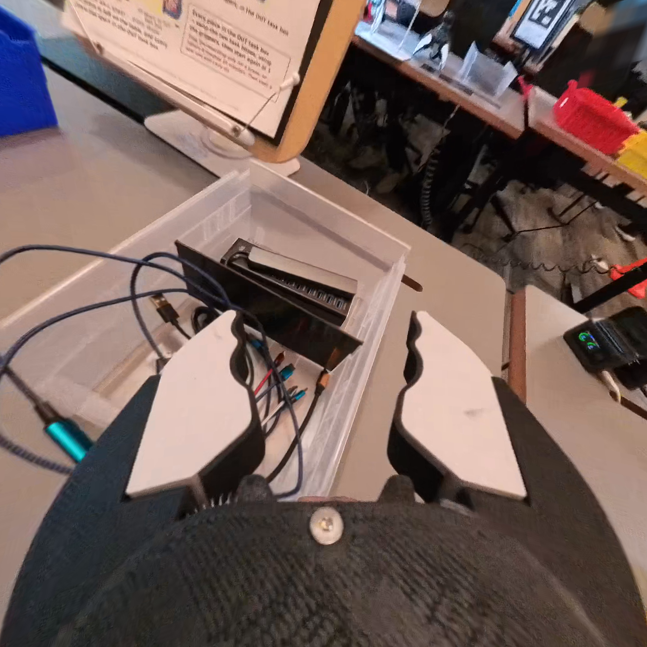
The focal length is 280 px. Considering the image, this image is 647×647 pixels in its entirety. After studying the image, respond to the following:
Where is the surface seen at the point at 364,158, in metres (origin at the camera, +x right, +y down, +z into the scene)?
(0.311, -1.265, 2.187)

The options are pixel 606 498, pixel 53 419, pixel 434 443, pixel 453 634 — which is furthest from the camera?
pixel 606 498

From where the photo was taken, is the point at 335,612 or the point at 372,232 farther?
the point at 372,232

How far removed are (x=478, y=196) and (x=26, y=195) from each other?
198.7 cm

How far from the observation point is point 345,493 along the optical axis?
26.3 centimetres

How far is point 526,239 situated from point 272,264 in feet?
8.936

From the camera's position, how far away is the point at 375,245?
0.344 m

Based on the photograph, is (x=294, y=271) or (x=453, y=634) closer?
(x=453, y=634)

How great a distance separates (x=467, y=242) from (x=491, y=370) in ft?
6.225

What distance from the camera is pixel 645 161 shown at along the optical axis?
1138 millimetres

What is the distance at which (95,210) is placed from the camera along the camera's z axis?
35.1cm

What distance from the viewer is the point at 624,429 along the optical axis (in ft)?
1.320

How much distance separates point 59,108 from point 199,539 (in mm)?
638

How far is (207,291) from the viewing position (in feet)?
0.958

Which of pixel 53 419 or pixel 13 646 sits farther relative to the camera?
pixel 53 419

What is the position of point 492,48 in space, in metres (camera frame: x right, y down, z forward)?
(1.511, -2.460, 2.558)

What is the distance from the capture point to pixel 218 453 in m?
0.065

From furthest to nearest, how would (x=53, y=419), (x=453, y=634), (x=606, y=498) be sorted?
1. (x=606, y=498)
2. (x=53, y=419)
3. (x=453, y=634)

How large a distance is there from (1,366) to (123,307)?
9.5cm

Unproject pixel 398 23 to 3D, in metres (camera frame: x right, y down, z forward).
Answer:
(0.350, -1.392, 1.332)

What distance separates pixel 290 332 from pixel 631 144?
1.681m

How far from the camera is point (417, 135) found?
2.642 m

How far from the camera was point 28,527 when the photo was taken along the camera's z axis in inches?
7.54
